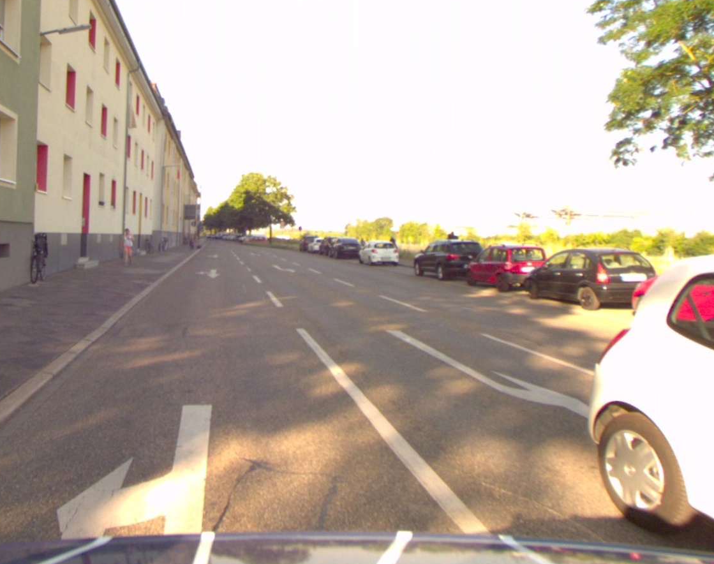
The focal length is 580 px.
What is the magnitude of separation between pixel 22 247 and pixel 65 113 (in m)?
6.08

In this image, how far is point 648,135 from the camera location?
66.7 feet

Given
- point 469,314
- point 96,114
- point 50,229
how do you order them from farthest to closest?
1. point 96,114
2. point 50,229
3. point 469,314

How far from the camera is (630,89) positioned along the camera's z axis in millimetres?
17477

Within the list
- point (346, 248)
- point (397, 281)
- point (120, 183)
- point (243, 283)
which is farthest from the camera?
point (346, 248)

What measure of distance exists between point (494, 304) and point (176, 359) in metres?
11.7

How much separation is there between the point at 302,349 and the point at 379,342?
1529 millimetres

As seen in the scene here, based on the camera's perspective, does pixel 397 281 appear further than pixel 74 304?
Yes

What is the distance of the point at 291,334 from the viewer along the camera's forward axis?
951 cm

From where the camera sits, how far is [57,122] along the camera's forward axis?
51.4ft

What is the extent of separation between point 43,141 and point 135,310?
6557 millimetres

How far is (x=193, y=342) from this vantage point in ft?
28.2

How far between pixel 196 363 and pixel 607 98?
15.1 m

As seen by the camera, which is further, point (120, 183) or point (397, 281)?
point (120, 183)

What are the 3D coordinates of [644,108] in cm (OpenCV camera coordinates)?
(776, -503, 1904)

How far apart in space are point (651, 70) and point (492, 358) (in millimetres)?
12721

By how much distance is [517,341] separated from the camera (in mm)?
10774

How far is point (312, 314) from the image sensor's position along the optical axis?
12.0 metres

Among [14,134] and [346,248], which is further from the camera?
[346,248]

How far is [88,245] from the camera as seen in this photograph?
2063 cm

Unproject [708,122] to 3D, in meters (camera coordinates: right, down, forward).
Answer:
(9.55, -4.66, 19.64)

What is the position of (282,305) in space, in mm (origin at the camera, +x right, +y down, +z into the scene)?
(-1826, 539, 13091)

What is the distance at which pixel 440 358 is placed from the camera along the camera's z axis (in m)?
8.41
